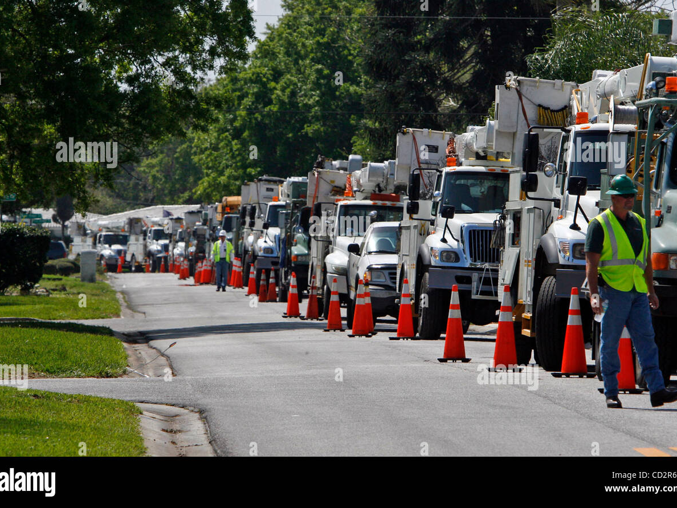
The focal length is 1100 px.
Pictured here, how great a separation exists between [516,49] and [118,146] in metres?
19.0

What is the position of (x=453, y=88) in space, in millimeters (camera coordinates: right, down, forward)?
(4066, -5843, 38683)

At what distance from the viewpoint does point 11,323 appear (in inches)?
764

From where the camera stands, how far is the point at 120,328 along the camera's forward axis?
2174 cm

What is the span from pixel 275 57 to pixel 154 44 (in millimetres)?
39385

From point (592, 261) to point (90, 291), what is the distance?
27.0 m

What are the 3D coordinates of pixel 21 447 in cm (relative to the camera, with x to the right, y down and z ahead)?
(-216, 132, 749)

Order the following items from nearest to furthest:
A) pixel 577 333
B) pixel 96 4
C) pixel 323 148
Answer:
pixel 577 333 < pixel 96 4 < pixel 323 148

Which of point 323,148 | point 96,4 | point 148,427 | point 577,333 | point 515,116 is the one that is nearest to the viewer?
point 148,427

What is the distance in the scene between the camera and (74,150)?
828 inches

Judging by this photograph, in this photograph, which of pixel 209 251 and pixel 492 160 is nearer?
pixel 492 160

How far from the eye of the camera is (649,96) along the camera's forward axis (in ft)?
37.3

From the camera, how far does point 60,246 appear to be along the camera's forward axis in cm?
5511

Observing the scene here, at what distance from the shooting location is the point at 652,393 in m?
9.36

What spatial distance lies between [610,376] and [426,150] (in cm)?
1246

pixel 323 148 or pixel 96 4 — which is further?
pixel 323 148

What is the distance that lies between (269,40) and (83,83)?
43788 mm

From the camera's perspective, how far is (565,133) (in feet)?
44.1

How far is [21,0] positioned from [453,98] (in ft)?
73.6

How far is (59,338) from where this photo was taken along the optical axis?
16583mm

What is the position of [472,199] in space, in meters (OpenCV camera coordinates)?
(2.20, -0.90, 18.01)

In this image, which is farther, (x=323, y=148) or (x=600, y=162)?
(x=323, y=148)

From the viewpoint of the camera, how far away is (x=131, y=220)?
2594 inches
